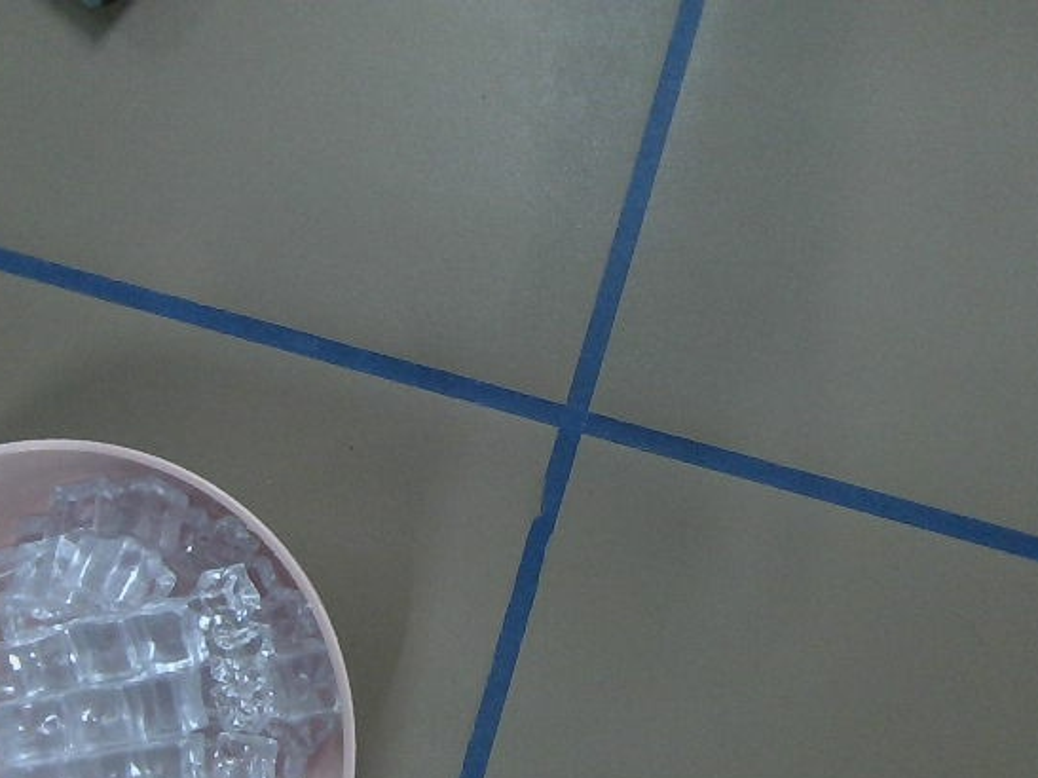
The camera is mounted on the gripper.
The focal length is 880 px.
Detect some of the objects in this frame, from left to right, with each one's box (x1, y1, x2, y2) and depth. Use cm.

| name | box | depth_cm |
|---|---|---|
| clear plastic cube | [9, 628, 78, 693] | 32.3 |
| clear plastic cube | [65, 687, 139, 753] | 32.2 |
| clear plastic cube | [68, 617, 139, 683] | 32.1 |
| clear plastic cube | [123, 670, 209, 742] | 32.2 |
| clear plastic cube | [127, 602, 205, 674] | 32.1 |

